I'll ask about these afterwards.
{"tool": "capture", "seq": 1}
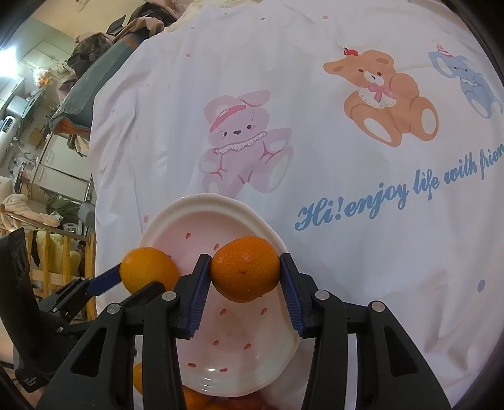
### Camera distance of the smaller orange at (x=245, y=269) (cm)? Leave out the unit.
9.8

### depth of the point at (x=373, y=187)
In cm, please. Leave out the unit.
12.2

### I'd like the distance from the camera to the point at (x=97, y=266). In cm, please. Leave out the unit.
25.1

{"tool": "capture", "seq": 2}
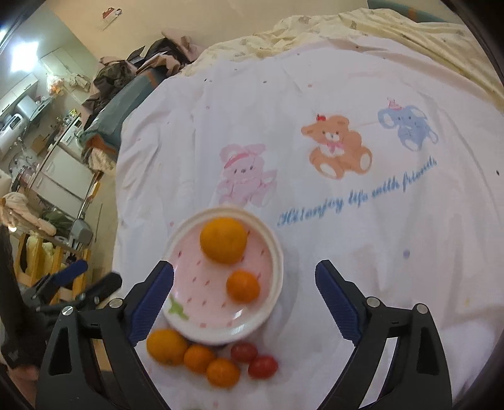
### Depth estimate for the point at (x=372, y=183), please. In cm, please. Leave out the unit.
22.8

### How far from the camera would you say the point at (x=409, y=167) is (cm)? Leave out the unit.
20.4

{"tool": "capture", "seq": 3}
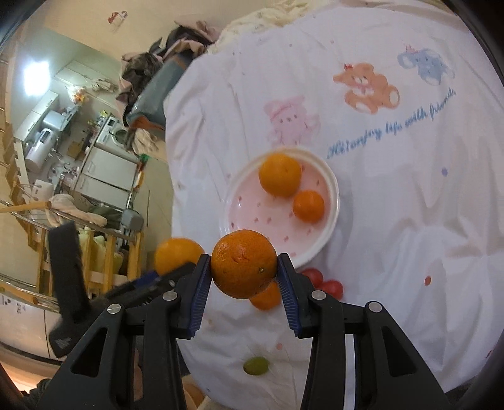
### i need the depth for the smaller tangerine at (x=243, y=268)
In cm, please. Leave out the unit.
10.4

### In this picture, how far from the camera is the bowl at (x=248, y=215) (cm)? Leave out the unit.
32.7

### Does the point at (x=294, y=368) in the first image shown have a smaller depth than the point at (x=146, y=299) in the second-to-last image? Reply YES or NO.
NO

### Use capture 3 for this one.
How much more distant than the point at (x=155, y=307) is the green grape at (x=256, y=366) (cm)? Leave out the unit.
12.3

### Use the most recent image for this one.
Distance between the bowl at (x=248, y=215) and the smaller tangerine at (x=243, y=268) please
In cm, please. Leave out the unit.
22.5

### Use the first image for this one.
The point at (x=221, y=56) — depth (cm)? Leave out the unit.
25.7

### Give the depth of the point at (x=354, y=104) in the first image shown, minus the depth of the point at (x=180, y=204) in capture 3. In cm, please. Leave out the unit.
-27.3

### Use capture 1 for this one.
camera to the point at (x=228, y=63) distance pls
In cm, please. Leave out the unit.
24.5

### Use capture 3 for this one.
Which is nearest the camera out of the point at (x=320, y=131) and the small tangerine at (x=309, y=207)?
small tangerine at (x=309, y=207)

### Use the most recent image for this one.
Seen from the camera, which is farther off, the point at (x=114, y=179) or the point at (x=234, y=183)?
point at (x=114, y=179)

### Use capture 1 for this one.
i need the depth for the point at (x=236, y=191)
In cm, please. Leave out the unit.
18.4

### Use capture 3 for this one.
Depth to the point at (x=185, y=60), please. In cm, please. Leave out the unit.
69.1

